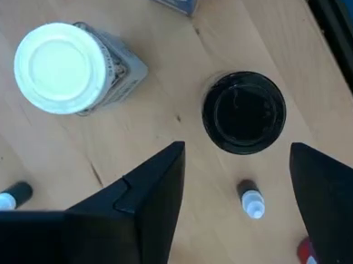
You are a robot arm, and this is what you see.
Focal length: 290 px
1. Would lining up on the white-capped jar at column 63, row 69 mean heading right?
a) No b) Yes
a
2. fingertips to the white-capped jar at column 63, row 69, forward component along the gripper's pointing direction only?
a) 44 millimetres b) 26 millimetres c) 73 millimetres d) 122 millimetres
a
